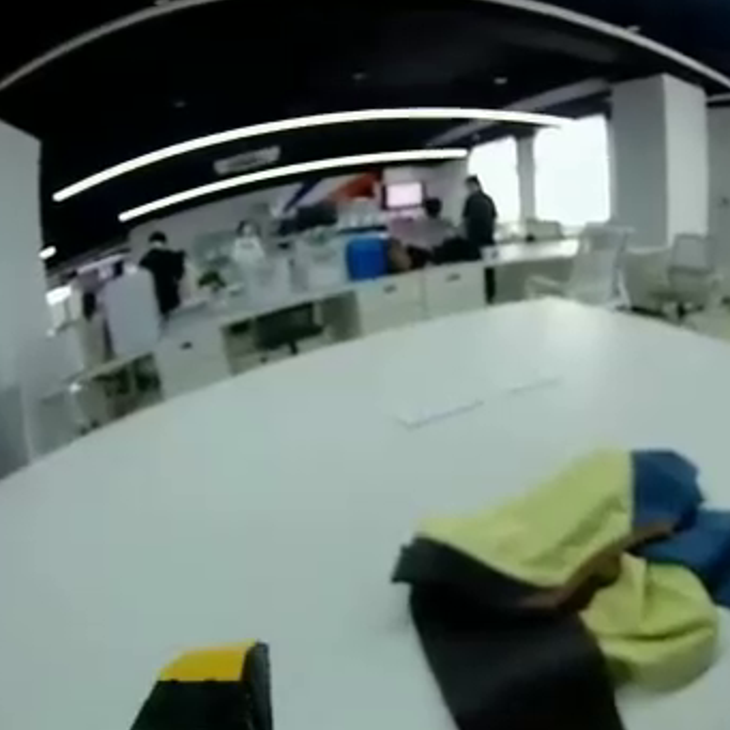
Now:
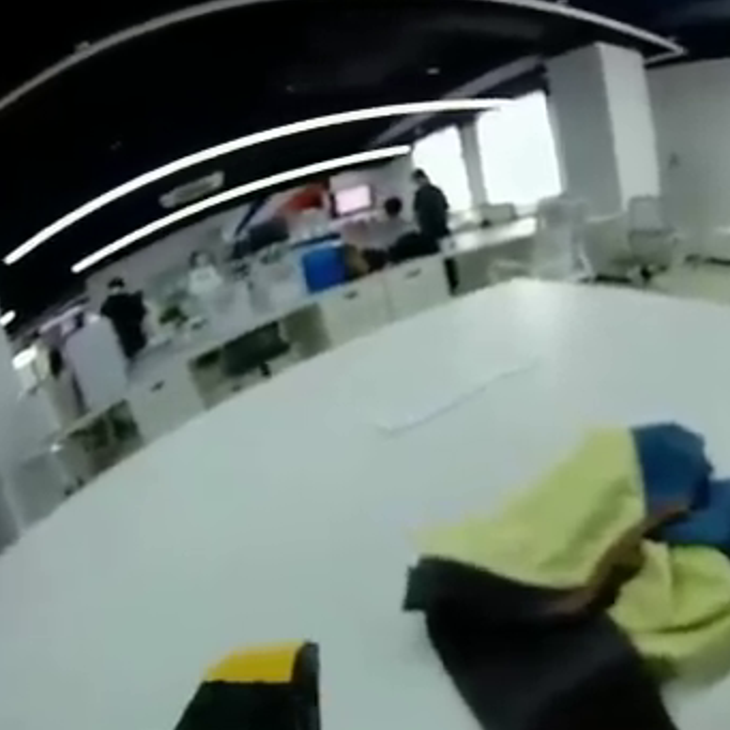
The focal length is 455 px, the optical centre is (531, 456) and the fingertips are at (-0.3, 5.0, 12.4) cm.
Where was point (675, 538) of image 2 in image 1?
[654, 556]
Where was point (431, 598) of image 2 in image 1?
[418, 575]
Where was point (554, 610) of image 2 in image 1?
[529, 604]
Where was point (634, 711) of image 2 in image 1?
[586, 708]
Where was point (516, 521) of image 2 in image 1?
[510, 519]
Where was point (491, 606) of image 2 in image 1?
[471, 591]
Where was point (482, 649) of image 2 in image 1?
[457, 629]
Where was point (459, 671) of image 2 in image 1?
[432, 646]
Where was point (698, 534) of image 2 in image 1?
[677, 555]
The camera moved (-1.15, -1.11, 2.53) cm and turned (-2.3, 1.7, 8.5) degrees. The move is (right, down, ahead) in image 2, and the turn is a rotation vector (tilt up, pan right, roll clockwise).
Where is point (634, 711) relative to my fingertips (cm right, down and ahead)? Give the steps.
In image 1: (586, 708)
Lens distortion: too large to triangulate
Depth by eye: about 24.0 cm
Right of the camera: about 6.3 cm
Down from the camera: about 15.5 cm
From the fingertips = (right, down, depth) - fingertips = (6.3, 15.5, 24.0) - (-0.3, 5.0, 12.4) = (6.6, 10.5, 11.6) cm
Between the fingers? no
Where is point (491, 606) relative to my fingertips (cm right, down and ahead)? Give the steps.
In image 1: (471, 591)
Lens distortion: small
Without the rotation = (471, 591) rotated by (2.3, -1.7, -8.5) degrees = (477, 580)
Shift in y = 580 - 606 = -26 px
Pixels from centre = 580 - 456 = 124 px
Depth = (focal length * move down - pixels from centre * move ahead) / shift = (455 * (-1.11) - 124 * 2.53) / (-26) = (-505.05 - 313.72) / (-26) = -818.77 / (-26) = 31.5 cm
Right of the camera: about -2.9 cm
Down from the camera: about 10.9 cm
From the fingertips = (right, down, depth) - fingertips = (-2.9, 10.9, 31.5) - (-0.3, 5.0, 12.4) = (-2.6, 5.9, 19.1) cm
Between the fingers? no
